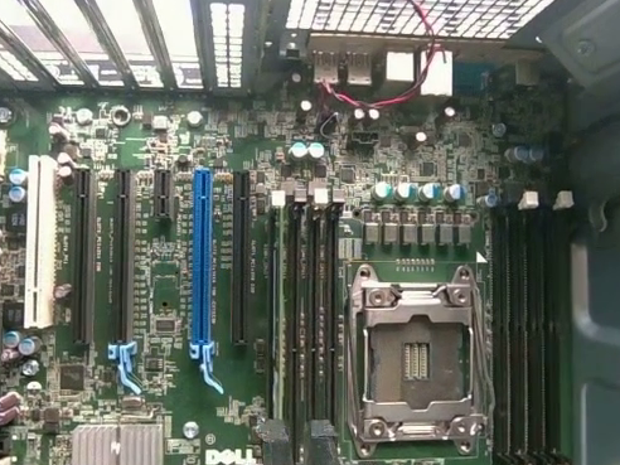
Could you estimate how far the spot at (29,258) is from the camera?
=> 9.3 inches.
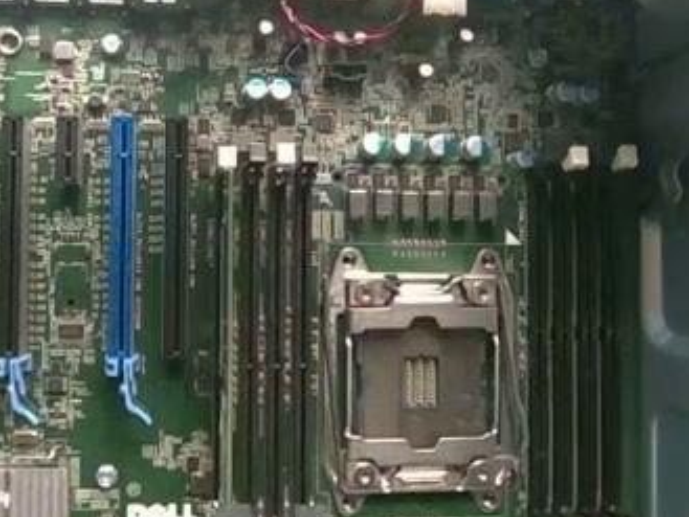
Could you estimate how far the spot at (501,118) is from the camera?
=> 13.7 inches.
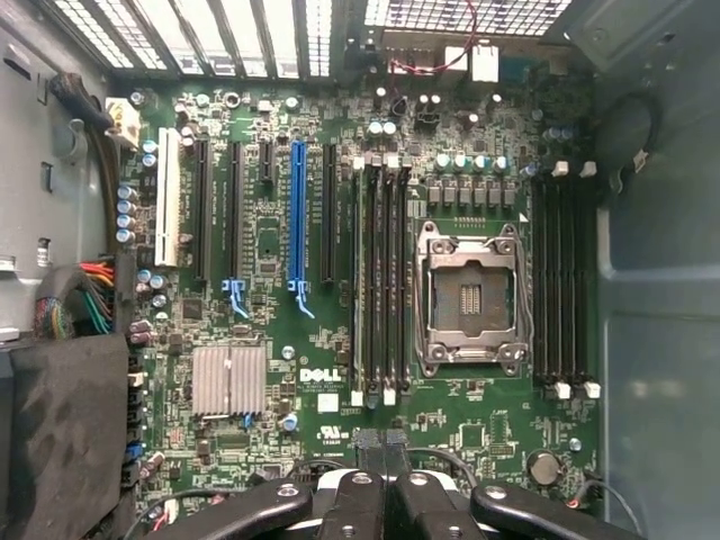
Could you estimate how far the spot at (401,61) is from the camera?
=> 11.6 inches.
